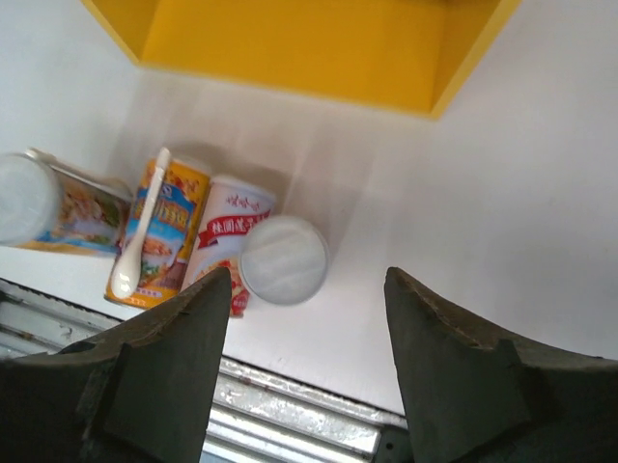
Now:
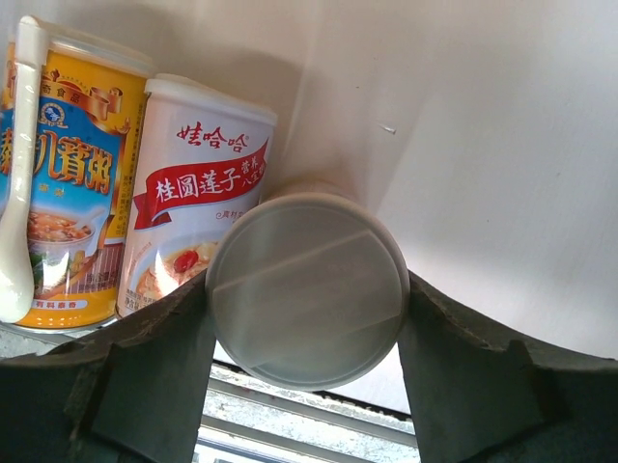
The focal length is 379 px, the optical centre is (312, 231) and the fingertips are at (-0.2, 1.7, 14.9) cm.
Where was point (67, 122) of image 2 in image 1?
[172, 194]
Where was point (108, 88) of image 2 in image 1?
[193, 180]
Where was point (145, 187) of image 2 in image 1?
[206, 227]
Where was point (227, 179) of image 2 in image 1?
[248, 224]
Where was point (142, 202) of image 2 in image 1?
[203, 235]
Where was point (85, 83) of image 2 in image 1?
[183, 177]
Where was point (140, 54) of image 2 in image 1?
[207, 166]
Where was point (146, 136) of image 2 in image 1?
[209, 202]
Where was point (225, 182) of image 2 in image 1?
[247, 226]
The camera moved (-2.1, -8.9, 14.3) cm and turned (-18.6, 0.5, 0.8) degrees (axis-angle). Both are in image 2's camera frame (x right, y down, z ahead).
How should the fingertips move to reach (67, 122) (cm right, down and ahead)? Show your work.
In image 1: (172, 194)
Lens distortion: small
With the camera's turn undone = (172, 194) rotated by (18.6, -0.5, -0.8) degrees = (154, 63)
Disparity in x = 154 - 67 = 87 px
Pixels from centre = 154 - 312 = -158 px
Depth = (focal length × move right - pixels from centre × move ahead) / disparity = (379 × (-2.1) - (-158) × 14.3) / 87 = (-795.9 - (-2259.4)) / 87 = 1463.5 / 87 = 16.8 cm
Right of the camera ≈ -11.0 cm
Down from the camera ≈ -4.9 cm
From the fingertips = (right, down, depth) - fingertips = (-11.0, -4.9, 16.8) - (-0.2, 1.7, 14.9) = (-10.8, -6.6, 1.9) cm
Would closing now pinch that exact spot? no
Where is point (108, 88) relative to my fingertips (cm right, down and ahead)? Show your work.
In image 1: (193, 180)
Lens distortion: small
With the camera's turn undone = (193, 180) rotated by (18.6, -0.5, -0.8) degrees = (175, 46)
Disparity in x = 175 - 108 = 67 px
Pixels from centre = 175 - 312 = -137 px
Depth = (focal length × move right - pixels from centre × move ahead) / disparity = (379 × (-2.1) - (-137) × 14.3) / 67 = (-795.9 - (-1959.1)) / 67 = 1163.2 / 67 = 17.4 cm
Right of the camera = (x - centre x) × depth / focal length = (108 - 312) × 17.4 / 379 = -9.4 cm
Down from the camera = (y - centre y) × depth / focal length = (88 - 231) × 17.4 / 379 = -6.6 cm
From the fingertips = (right, down, depth) - fingertips = (-9.4, -6.6, 17.4) - (-0.2, 1.7, 14.9) = (-9.2, -8.3, 2.5) cm
Would closing now pinch that exact spot? no
